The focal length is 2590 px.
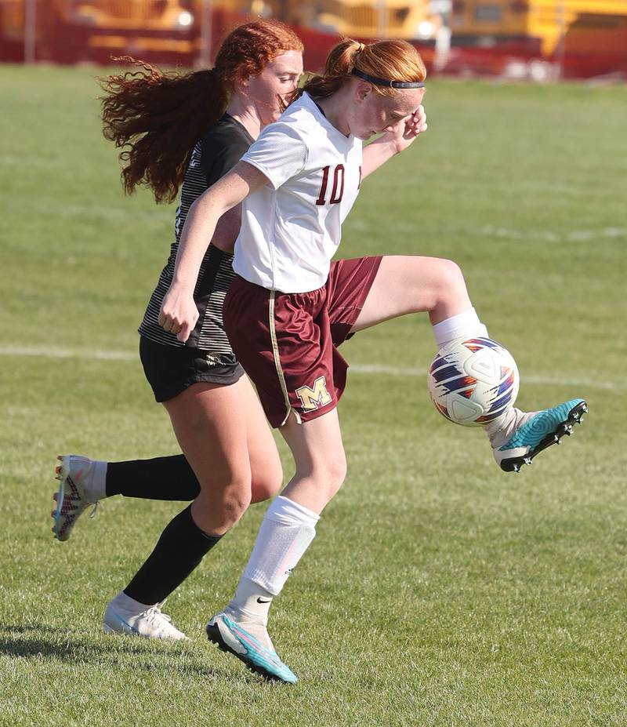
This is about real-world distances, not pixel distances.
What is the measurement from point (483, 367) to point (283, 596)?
188 centimetres

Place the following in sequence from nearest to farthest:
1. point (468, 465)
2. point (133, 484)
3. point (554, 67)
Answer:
point (133, 484) → point (468, 465) → point (554, 67)

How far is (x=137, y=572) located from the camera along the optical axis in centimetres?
1027

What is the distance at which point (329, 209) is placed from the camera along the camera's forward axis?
8320 mm

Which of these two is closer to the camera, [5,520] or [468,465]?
[5,520]

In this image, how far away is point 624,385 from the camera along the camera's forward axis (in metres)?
19.9

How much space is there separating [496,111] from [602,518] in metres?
47.5

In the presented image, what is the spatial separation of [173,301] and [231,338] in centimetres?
79

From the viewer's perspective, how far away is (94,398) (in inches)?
710

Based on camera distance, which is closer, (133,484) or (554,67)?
(133,484)

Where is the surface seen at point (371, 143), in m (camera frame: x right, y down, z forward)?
(0.23, -0.85, 10.04)

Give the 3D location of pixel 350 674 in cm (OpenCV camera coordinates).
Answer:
(12, 104, 870)

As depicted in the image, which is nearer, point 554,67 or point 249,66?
point 249,66

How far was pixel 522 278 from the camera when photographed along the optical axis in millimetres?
28406

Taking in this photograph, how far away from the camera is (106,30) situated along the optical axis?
69.1 metres

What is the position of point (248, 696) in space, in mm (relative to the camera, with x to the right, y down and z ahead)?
(-203, 1046, 8148)

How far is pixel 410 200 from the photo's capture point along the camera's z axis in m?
36.9

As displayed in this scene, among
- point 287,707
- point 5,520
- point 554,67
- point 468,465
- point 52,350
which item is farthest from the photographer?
point 554,67

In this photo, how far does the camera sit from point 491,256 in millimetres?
30484

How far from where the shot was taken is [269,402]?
27.1 feet

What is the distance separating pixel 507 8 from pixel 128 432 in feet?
204

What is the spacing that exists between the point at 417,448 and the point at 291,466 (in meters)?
1.14

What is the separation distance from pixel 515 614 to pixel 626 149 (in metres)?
39.0
